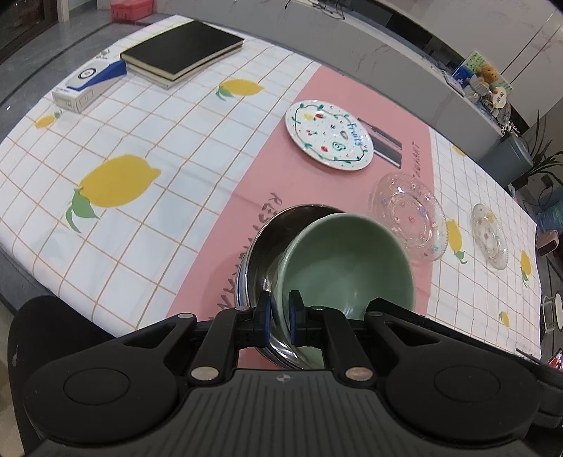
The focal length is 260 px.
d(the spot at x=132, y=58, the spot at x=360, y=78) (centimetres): 133.5
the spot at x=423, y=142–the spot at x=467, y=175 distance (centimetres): 14.7
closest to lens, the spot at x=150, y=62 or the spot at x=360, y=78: spot at x=150, y=62
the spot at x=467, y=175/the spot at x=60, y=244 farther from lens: spot at x=467, y=175
